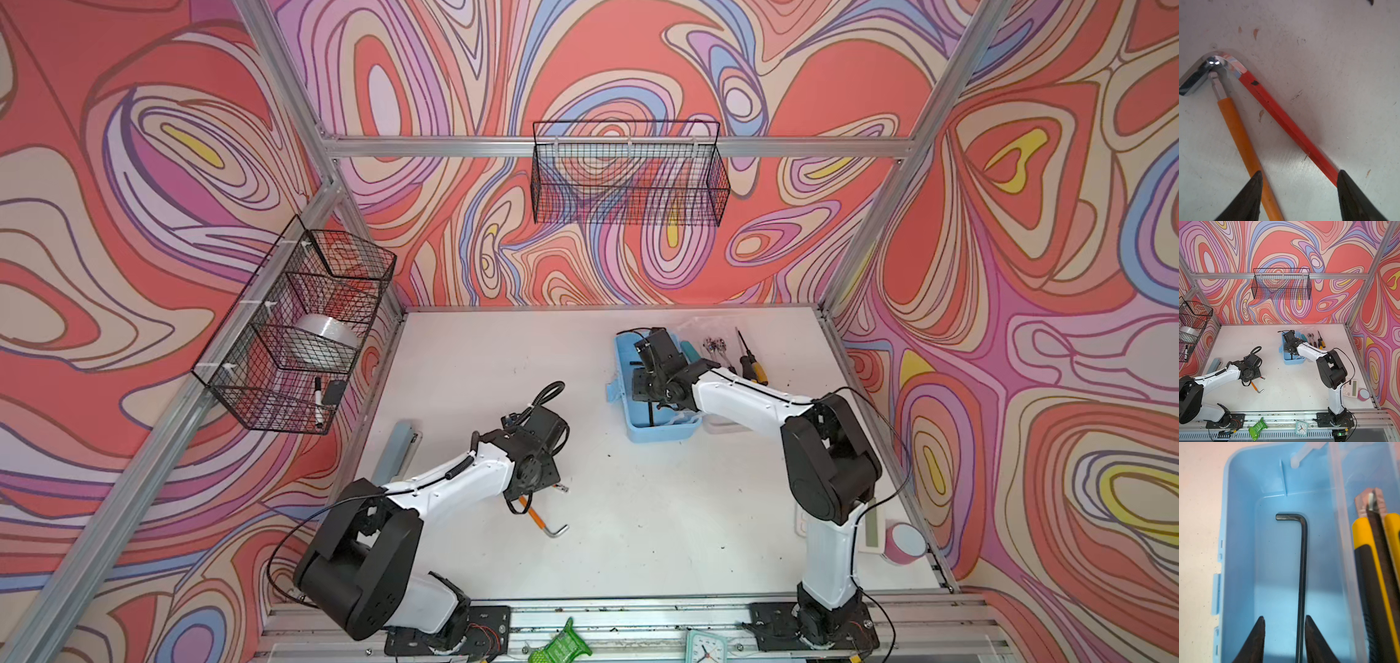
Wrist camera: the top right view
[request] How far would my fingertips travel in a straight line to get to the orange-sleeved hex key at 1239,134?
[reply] The straight-line distance between the gripper tips and the orange-sleeved hex key at 1239,134 is 59 mm.
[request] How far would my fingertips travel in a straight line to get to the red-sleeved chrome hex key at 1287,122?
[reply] The straight-line distance between the gripper tips and the red-sleeved chrome hex key at 1287,122 is 42 mm.
